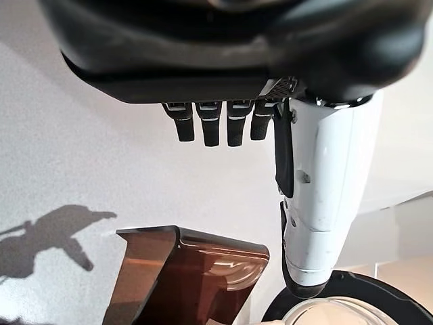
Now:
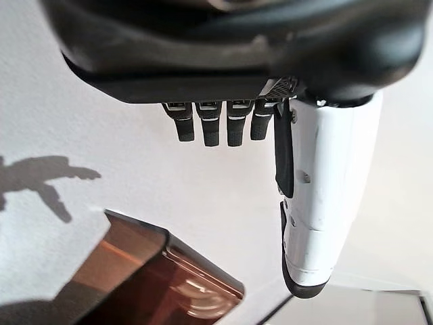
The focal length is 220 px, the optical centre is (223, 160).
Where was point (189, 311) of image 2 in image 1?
[228, 287]
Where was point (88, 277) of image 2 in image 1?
[125, 295]
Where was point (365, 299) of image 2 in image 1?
[386, 217]
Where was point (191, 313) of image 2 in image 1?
[231, 288]
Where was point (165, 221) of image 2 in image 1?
[177, 219]
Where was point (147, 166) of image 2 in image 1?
[140, 176]
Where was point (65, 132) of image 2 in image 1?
[47, 174]
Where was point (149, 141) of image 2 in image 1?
[132, 152]
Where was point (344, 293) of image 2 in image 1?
[366, 219]
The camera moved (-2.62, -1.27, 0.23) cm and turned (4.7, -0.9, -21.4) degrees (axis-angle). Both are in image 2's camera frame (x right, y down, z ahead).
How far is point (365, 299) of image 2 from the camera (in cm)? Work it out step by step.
In image 1: (386, 217)
Lens distortion: small
With the camera's turn undone = (386, 217) rotated by (-4.7, 0.9, 21.4) degrees = (360, 297)
Parallax in x = 360 − 365 = -5 px, too small to triangulate
Estimated depth ≈ 118.6 cm
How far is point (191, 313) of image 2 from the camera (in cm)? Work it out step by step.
In image 1: (231, 288)
Lens distortion: small
With the camera's turn undone = (231, 288) rotated by (-4.7, 0.9, 21.4) degrees = (182, 307)
Parallax in x = 182 − 191 = -9 px, too small to triangulate
Estimated depth ≈ 49.5 cm
